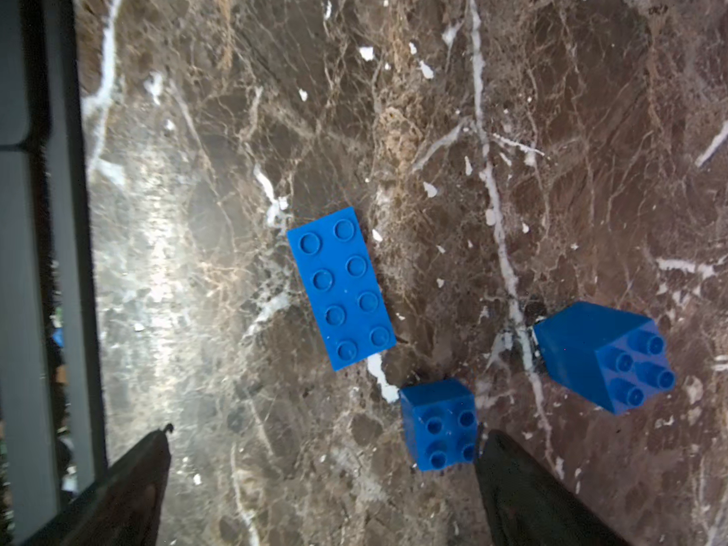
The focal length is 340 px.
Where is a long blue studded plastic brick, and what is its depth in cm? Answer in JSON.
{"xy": [329, 247], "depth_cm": 14.7}
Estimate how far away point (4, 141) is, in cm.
14.0
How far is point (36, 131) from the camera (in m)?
0.145
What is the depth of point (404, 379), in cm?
17.9
